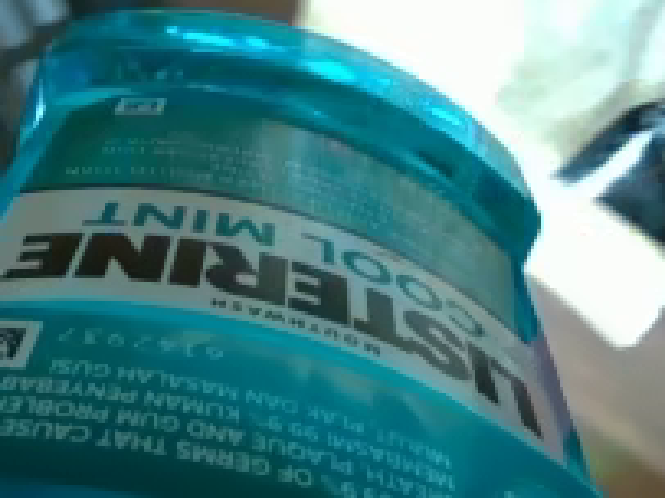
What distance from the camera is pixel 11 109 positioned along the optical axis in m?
0.501

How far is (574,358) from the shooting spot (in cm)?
43.1

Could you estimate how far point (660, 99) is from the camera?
0.295 meters

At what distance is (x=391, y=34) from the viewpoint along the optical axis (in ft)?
1.139

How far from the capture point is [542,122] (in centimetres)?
32.3

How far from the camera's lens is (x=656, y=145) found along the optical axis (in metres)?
0.296
